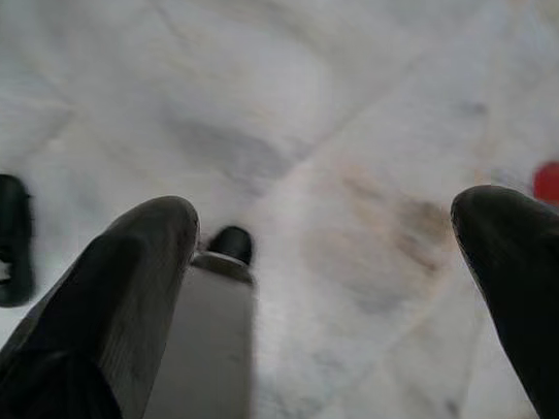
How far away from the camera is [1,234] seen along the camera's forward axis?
22.94 inches

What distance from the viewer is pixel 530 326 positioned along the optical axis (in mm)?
73

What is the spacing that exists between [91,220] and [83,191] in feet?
0.151

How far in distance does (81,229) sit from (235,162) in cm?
25.9

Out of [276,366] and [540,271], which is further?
[276,366]

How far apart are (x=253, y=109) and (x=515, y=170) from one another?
441 millimetres

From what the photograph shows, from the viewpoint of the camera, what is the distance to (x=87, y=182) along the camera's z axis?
63.5 centimetres

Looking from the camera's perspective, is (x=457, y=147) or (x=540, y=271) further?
(x=457, y=147)

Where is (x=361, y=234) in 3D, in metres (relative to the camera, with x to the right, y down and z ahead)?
(0.133, 0.041, 0.674)

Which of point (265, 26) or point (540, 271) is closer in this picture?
point (540, 271)

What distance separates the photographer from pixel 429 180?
67.6cm

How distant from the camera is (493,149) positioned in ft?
2.228

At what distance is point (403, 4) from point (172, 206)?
0.674 meters

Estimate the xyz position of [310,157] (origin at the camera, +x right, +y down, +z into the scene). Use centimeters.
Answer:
(5.0, -8.2, 66.0)

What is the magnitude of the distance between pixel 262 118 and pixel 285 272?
9.75 inches

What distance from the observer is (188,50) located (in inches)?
24.92

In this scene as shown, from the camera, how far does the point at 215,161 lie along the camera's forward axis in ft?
2.129

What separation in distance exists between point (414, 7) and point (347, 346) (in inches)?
21.67

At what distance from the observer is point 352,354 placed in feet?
2.240

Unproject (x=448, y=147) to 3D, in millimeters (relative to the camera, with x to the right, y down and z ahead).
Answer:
(274, -101, 674)

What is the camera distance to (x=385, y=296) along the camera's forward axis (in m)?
0.682
